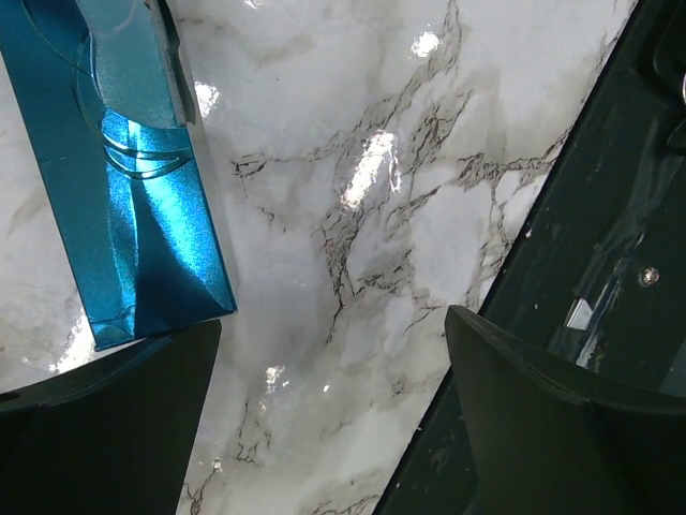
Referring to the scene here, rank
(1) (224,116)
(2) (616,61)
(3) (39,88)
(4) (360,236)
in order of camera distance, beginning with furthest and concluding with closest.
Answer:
1. (2) (616,61)
2. (4) (360,236)
3. (1) (224,116)
4. (3) (39,88)

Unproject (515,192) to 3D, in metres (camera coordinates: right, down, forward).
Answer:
(0.080, -0.033, 0.197)

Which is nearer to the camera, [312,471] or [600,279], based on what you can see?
[312,471]

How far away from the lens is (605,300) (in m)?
0.218

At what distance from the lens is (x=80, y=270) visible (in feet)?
0.363

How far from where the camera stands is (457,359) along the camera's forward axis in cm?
13.4

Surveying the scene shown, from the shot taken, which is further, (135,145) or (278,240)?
(278,240)

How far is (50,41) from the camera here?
0.334 feet

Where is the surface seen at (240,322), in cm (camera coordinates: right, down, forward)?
(-4.3, 2.4, 17.1)

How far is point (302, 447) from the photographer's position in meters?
0.186

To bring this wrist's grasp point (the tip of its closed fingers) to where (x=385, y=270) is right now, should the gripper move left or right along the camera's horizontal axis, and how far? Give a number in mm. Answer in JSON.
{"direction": "right", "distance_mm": 24}

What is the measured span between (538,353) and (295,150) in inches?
4.60

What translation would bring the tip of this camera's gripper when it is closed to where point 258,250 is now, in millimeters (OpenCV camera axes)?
(-29, -24, 20)

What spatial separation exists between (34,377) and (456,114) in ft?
0.650

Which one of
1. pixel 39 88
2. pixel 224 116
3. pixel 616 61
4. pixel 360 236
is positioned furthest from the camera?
pixel 616 61

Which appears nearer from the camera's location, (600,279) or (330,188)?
(330,188)

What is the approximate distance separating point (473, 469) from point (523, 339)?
2.79 inches

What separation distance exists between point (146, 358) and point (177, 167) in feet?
0.167

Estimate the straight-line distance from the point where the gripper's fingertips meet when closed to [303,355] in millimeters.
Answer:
39

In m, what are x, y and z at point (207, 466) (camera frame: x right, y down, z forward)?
(-0.058, 0.086, 0.176)

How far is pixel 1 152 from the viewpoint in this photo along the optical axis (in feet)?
0.466

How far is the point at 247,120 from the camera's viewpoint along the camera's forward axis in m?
0.162

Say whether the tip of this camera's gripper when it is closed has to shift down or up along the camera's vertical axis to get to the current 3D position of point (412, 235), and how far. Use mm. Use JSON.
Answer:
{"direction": "up", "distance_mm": 31}

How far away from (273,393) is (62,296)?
8.9 cm

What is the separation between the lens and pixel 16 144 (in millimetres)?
143

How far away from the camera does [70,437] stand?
0.074 meters

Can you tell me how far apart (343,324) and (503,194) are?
0.095 metres
